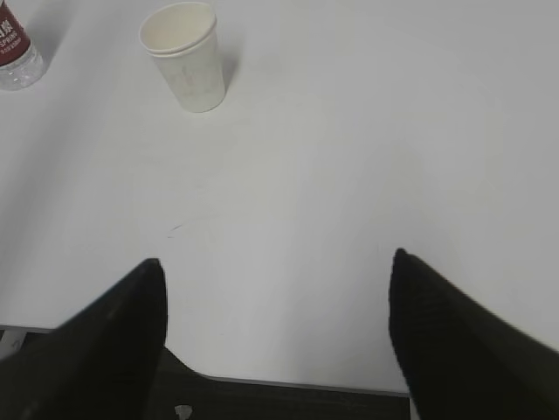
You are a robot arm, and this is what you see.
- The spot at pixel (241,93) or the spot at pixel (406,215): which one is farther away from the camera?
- The spot at pixel (241,93).
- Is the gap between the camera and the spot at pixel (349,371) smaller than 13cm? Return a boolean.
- False
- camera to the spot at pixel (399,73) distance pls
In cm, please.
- Around 46.7cm.
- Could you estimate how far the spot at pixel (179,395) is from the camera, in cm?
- Around 30.8cm.
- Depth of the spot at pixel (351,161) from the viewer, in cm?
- Around 40.7cm.
